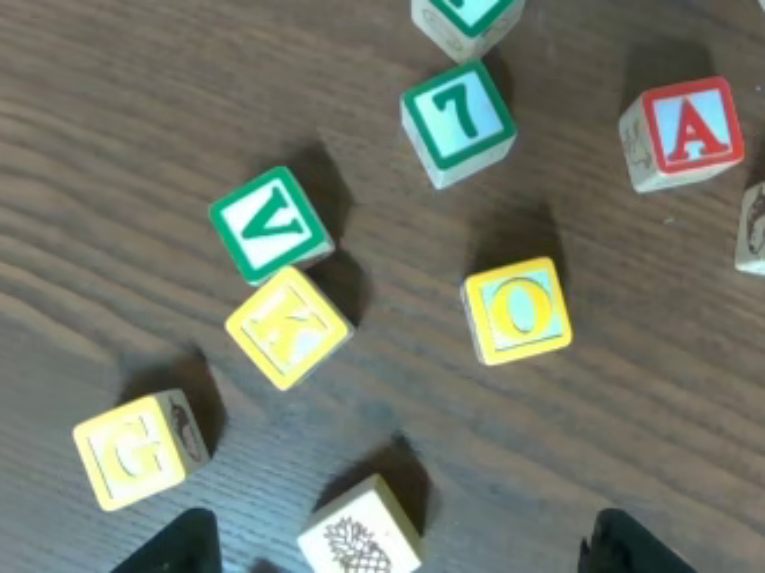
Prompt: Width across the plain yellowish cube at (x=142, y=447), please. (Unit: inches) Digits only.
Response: 1.5

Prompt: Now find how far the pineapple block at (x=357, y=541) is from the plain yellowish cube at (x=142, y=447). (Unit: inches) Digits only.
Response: 3.0

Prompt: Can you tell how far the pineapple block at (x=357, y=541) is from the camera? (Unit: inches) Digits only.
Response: 9.4

